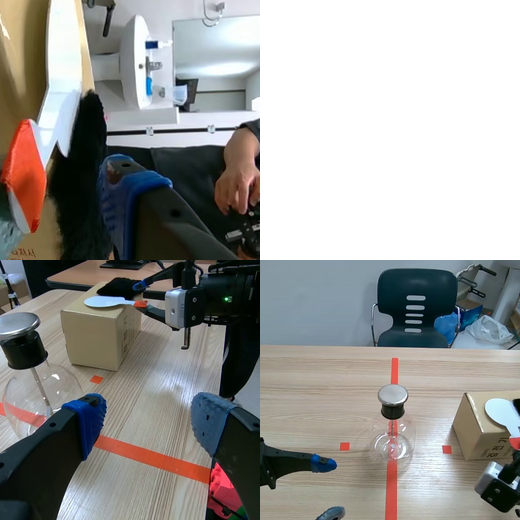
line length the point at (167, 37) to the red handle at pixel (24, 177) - 90 inches.
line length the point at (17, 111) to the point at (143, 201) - 2 inches.
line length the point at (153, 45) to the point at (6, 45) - 87 inches.
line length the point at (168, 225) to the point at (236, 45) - 101 inches.
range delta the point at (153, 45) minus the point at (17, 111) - 84 inches.
